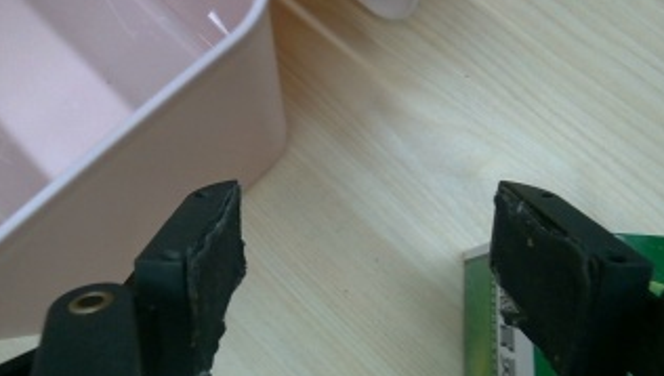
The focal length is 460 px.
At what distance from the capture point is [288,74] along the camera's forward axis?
257 millimetres

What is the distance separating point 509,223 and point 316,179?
155 mm

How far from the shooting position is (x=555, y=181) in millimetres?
244

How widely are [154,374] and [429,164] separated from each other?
19.5cm

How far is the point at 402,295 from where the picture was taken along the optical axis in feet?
0.75

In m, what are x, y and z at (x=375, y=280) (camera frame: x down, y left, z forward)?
(0.046, -0.021, 0.229)

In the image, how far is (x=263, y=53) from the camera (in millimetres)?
143

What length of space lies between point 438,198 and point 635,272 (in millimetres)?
173

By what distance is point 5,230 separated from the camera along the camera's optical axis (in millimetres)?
108

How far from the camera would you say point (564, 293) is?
7.7 centimetres

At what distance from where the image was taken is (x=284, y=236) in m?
0.23

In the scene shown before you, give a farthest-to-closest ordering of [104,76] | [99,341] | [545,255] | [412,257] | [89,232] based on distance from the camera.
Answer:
[104,76], [412,257], [89,232], [545,255], [99,341]

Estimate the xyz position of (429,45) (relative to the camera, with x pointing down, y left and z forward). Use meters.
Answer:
(-0.082, -0.056, 0.263)

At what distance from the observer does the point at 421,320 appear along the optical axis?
0.23 meters

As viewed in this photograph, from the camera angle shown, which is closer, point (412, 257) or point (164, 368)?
point (164, 368)

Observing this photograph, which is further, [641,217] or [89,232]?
[641,217]

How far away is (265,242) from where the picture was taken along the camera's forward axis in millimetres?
233

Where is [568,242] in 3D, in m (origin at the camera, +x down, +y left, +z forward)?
(0.009, -0.039, 0.075)

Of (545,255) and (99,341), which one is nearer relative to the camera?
(99,341)

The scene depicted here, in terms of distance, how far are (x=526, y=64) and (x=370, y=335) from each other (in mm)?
174

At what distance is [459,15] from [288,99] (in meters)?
0.11

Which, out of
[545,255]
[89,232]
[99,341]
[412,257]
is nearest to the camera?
[99,341]

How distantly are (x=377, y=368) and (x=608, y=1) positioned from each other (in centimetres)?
25.1
